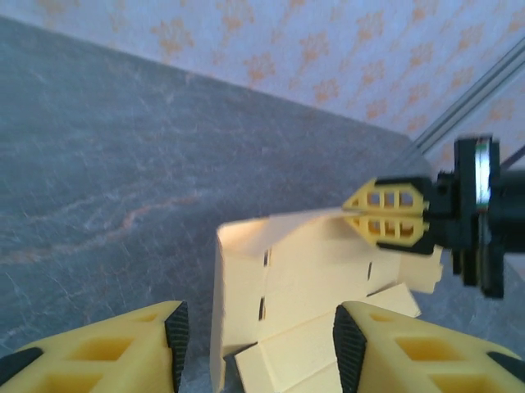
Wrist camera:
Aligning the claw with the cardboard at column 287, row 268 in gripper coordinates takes 19 mm right and 86 mm down.
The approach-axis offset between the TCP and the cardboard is 132 mm.
